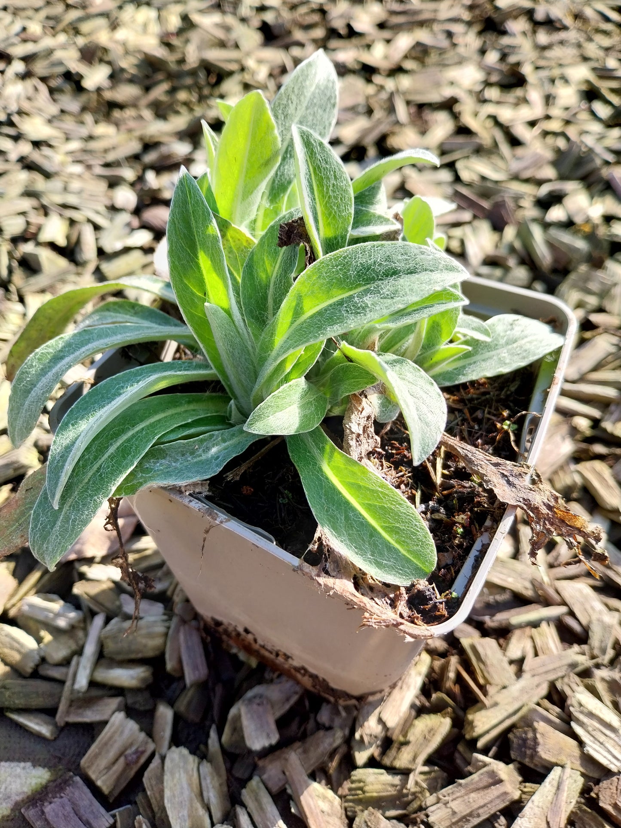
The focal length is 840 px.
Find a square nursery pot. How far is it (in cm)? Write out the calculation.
Location: (287, 593)
Endpoints: (221, 634), (573, 336)
Size in pixels = √((573 - 221)² + (634 - 336)²) = 461 px
Real size ≈ 13.3 cm
Distance from the camera = focal length · real size / size in pixels = 840 · 13.3 / 461 = 24.2 cm
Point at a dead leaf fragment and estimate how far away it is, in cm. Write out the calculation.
Location: (528, 499)
Endpoints: (444, 434), (606, 558)
Size in pixels = √((606 - 444)² + (558 - 434)²) = 204 px
Real size ≈ 5.4 cm
Distance from the camera = focal length · real size / size in pixels = 840 · 5.4 / 204 = 22.2 cm
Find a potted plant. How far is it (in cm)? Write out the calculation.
Location: (270, 375)
Endpoints: (226, 633), (325, 57)
Size in pixels = √((325 - 226)² + (633 - 57)²) = 584 px
Real size ≈ 15.7 cm
Distance from the camera = focal length · real size / size in pixels = 840 · 15.7 / 584 = 22.6 cm
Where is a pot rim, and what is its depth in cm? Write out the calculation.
Location: (473, 562)
Endpoints: (249, 542), (555, 401)
Size in pixels = √((555 - 249)² + (542 - 401)²) = 337 px
Real size ≈ 8.9 cm
Distance from the camera = focal length · real size / size in pixels = 840 · 8.9 / 337 = 22.2 cm
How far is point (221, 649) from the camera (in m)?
0.306
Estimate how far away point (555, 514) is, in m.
0.219
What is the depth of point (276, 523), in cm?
23.3
